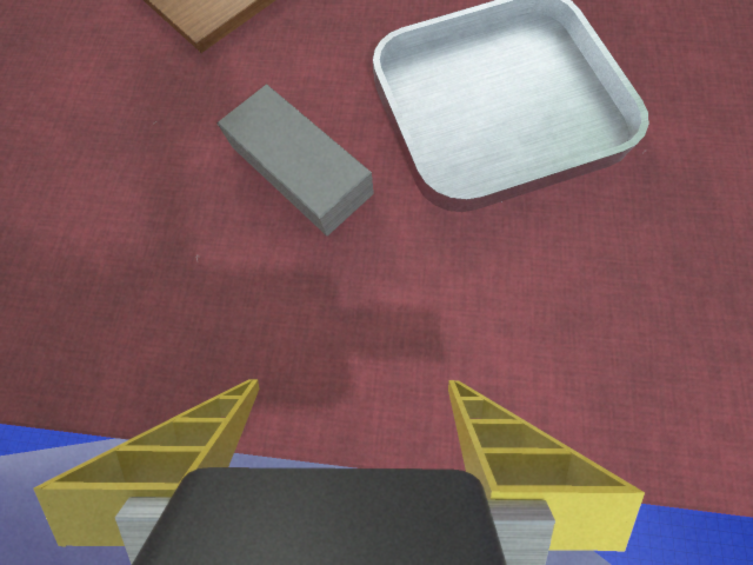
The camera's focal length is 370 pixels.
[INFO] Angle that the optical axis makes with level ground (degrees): 73
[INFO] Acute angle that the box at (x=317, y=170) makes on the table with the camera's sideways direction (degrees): 45
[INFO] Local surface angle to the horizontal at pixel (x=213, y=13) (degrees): 0
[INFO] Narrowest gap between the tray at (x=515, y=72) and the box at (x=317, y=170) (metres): 0.03
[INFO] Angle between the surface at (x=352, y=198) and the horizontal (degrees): 89
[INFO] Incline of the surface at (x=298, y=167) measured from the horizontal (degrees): 0
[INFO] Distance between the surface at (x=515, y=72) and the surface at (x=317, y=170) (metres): 0.15
